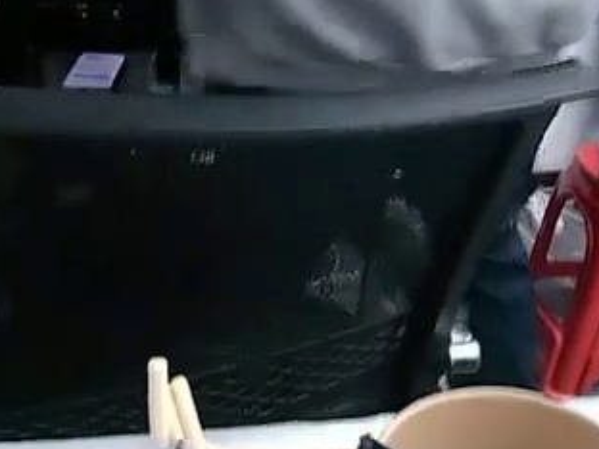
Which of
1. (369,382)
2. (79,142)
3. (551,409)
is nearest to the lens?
(551,409)

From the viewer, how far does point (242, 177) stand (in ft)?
1.799

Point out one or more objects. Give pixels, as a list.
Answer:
- standing chopsticks (181, 423)

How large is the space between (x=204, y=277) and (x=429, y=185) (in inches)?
6.44

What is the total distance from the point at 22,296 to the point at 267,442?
0.734 ft

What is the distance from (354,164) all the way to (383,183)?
0.030 metres

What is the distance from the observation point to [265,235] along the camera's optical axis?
0.588 metres

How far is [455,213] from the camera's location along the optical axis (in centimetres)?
62.3

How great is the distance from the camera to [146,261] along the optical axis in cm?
58.2

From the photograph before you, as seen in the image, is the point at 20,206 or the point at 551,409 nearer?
the point at 551,409

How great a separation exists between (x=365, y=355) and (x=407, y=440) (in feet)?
1.432

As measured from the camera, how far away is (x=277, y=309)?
0.638m

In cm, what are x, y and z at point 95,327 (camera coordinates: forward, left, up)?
(61.1, 14.6, -7.3)

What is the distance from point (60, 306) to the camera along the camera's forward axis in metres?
0.593

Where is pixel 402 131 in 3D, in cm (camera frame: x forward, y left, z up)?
(53.0, -6.0, 5.5)

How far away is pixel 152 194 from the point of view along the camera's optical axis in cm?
54.5

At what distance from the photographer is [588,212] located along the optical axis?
4.629 ft

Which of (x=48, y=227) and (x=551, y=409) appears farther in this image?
(x=48, y=227)
